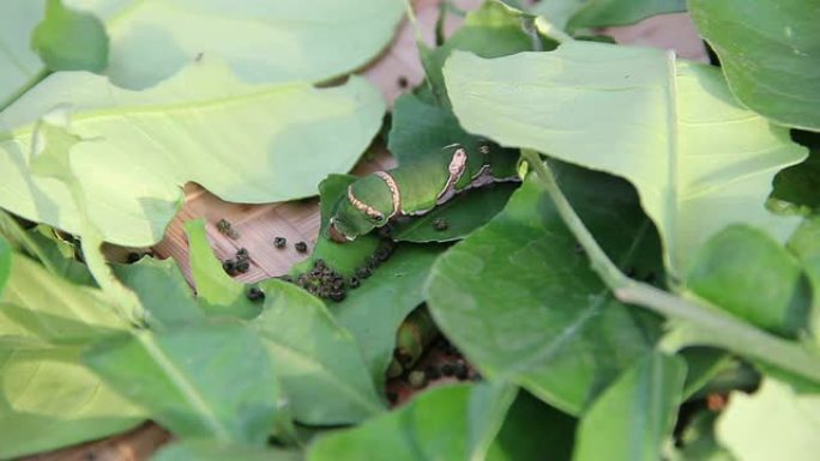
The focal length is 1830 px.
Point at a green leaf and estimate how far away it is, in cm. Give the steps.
Location: (635, 132)
Edge pixels: (448, 60), (794, 222)
Size in the image = √((794 - 448)² + (222 - 60)²) = 382 px
Physical size ≈ 7.0 cm
Depth = focal length × physical size / size in the image = 1830 × 7.0 / 382 = 33.5 cm
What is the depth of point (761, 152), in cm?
33.6
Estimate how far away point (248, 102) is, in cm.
37.7
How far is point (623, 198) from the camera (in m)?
0.339
